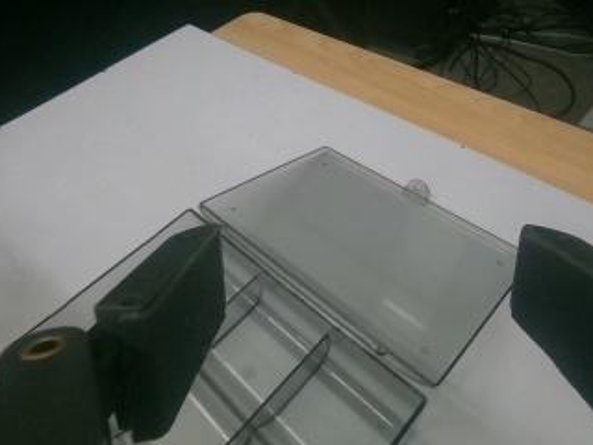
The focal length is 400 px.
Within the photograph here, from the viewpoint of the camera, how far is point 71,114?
444 millimetres

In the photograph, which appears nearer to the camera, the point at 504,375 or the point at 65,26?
the point at 504,375

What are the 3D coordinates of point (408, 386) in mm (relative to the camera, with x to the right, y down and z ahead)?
(62, 91, 218)

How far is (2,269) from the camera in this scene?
0.321m

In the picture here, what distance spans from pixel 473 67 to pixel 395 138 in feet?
4.597

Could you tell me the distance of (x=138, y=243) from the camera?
0.315 metres

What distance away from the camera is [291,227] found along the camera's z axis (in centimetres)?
30.0

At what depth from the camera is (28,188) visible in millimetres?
378

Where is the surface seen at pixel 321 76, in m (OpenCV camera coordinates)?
(0.029, -0.162, 0.447)

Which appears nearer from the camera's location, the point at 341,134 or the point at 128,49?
the point at 341,134

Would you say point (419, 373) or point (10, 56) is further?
point (10, 56)

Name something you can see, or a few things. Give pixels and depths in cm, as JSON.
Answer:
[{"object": "lid", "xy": [358, 247], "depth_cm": 27.9}]

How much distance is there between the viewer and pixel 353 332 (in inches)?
9.52

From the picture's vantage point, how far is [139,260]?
254 mm

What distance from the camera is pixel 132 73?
0.479 m

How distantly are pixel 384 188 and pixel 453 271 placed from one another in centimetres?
8.6

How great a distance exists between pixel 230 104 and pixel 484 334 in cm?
31.2

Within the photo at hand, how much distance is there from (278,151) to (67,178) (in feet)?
0.633
